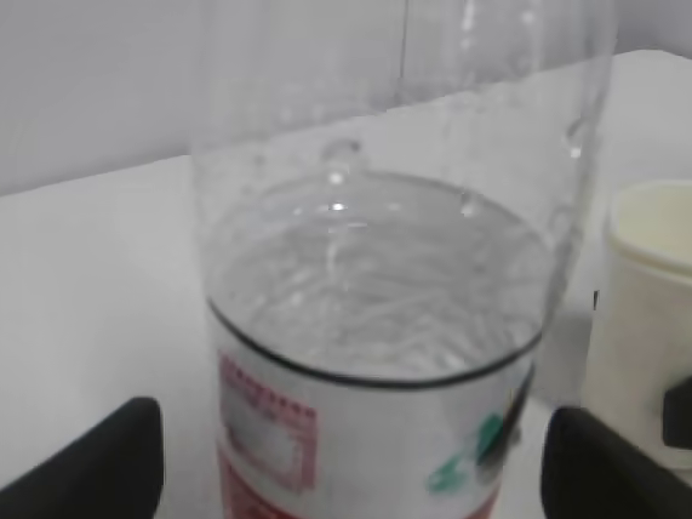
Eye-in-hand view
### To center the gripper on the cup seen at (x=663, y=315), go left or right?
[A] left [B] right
[B]

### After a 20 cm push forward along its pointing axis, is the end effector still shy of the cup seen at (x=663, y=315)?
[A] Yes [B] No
[B]

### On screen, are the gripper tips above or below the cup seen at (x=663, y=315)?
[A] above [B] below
[B]

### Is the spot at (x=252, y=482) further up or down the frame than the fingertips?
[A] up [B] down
[B]

